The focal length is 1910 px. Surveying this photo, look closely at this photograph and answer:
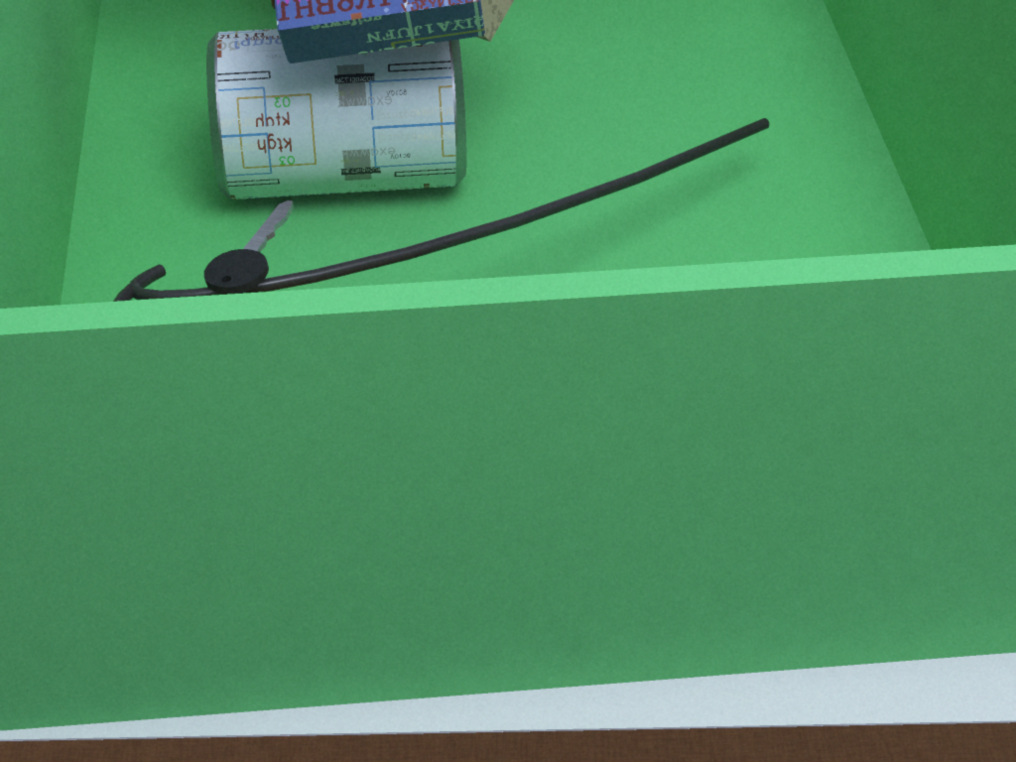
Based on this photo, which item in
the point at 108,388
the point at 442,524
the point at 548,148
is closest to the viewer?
the point at 108,388

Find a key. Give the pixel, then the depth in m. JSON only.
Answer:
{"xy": [246, 261], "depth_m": 0.725}

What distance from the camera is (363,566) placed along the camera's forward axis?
0.608 metres

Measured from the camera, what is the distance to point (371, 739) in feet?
4.786

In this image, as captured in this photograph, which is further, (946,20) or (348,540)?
(946,20)

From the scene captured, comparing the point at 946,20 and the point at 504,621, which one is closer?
the point at 504,621

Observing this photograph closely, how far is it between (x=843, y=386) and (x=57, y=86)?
42.1 centimetres

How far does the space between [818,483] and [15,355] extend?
0.248 m

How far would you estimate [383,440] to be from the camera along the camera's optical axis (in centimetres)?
57.3

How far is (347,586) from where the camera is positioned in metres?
0.613

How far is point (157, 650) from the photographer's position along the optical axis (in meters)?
0.625

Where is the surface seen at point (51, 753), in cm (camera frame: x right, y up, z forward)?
(-34.6, -28.2, 145.1)

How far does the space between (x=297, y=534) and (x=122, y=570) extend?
0.184ft

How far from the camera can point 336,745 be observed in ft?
4.773

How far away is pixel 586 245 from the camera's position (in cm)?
84.1

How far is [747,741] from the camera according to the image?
1.455 m

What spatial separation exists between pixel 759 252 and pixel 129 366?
0.367 meters

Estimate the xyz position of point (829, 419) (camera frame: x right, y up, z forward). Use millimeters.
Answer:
(98, -12, 585)
